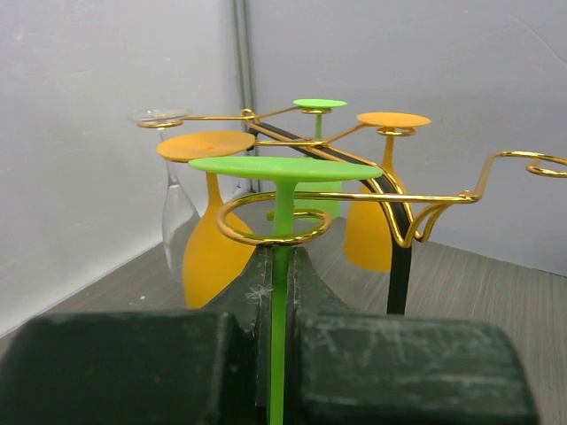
Input: From the camera, how far is the point at [152, 251]?
Output: 66.6 cm
Input: What's the z-distance of the point at [332, 47] from the camera?
Output: 67.5 cm
Input: Determine the distance from the point at [382, 101] to the point at [332, 47].
Output: 14.4 cm
Input: What's the z-distance of the point at [154, 243] from the camera?
Output: 70.2 cm
Input: Determine the distance from the point at [154, 243] to the point at [152, 251].
Output: 4.0 cm
Input: If you stretched a string from the point at [287, 210] straight to the point at [416, 266], how long would it be?
Output: 52.6 cm
Input: Report the depth value at the point at [124, 169].
Output: 62.1 cm
